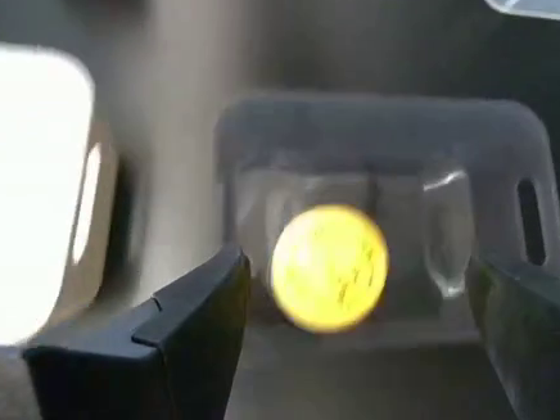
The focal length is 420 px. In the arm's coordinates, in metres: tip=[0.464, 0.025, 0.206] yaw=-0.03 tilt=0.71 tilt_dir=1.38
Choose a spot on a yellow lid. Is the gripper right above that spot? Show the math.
Yellow lid: pixel (330, 267)
Spot straight below the gripper: (320, 296)
Offset right in the picture ≈ 0.005 m
Offset up in the picture ≈ 0.012 m
Picture right, in the arm's axes = (cos(yaw), sin(yaw)) = (cos(-0.03), sin(-0.03)) = (1.000, -0.030)
Picture up, in the arm's axes = (-sin(yaw), cos(yaw)) = (0.030, 1.000)
Move = offset right · picture right + offset up · picture up = 0.005 · (1.000, -0.030) + 0.012 · (0.030, 1.000) = (0.005, 0.012) m
Goal = tip + move = (0.464, 0.025) + (0.005, 0.012) = (0.469, 0.037) m
Length of the move = √(0.005² + 0.012²) = 0.013 m
Lined up (within 0.02 m)? 0.013 < 0.02, so yes
